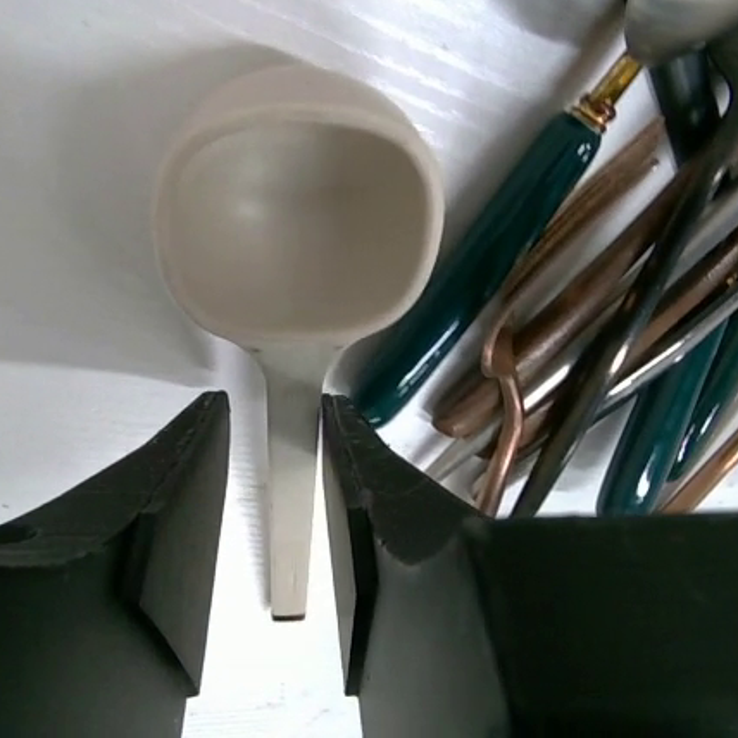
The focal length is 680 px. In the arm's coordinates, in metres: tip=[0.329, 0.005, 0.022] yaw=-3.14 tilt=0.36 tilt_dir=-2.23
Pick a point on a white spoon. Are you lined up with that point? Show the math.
White spoon: at (300, 207)
Spot straight below the gripper: (268, 404)
Error right in the picture ≈ 0.006 m
Error up in the picture ≈ 0.048 m
Picture right, in the arm's axes = (cos(yaw), sin(yaw)) = (cos(-3.14), sin(-3.14)) = (-1.000, -0.002)
Picture up, in the arm's axes = (-sin(yaw), cos(yaw)) = (0.002, -1.000)
Move = error right × picture right + error up × picture up = 0.006 × (-1.000, -0.002) + 0.048 × (0.002, -1.000) = (-0.006, -0.048) m
Goal = tip + move = (0.329, 0.005) + (-0.006, -0.048) = (0.323, -0.043) m
Length of the move = √((-0.006)² + (-0.048)²) = 0.048 m
Lined up (within 0.02 m)? 0.048 ≥ 0.02, so no
